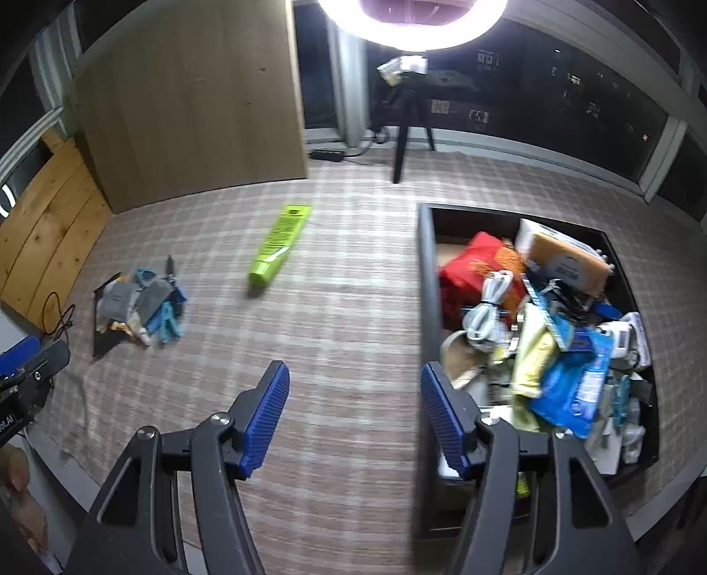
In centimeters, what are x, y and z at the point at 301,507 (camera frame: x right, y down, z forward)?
(-4.8, 19.4, 18.7)

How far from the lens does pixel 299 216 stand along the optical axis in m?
0.36

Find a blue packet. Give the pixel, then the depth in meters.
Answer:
[570,389], 0.176 meters

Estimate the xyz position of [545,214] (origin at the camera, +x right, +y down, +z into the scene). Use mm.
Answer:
(321, -134, 359)

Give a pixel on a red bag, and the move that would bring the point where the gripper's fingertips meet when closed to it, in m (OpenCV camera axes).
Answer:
(469, 270), offset (0.113, -0.060, 0.124)

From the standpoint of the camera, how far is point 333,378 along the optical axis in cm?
25.3

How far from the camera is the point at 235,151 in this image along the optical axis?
0.39 m

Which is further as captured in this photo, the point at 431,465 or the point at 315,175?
the point at 315,175

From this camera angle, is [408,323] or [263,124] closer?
[408,323]

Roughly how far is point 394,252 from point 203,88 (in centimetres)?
40.7

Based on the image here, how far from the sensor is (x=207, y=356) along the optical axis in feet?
0.89

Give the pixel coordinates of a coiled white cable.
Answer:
[488,305]

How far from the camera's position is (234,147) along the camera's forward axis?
38.1cm

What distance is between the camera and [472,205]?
14.59 inches

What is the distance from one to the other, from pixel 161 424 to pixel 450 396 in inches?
12.33

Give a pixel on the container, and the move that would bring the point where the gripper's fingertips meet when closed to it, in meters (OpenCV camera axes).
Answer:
(427, 283), offset (0.068, -0.046, 0.123)

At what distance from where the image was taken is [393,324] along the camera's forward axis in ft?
0.92

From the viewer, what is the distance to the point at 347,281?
31.1 centimetres

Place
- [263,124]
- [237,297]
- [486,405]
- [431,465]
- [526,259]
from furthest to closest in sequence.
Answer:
1. [263,124]
2. [237,297]
3. [526,259]
4. [486,405]
5. [431,465]

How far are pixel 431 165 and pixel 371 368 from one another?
0.36 meters

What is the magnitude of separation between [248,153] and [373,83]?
25.6 centimetres
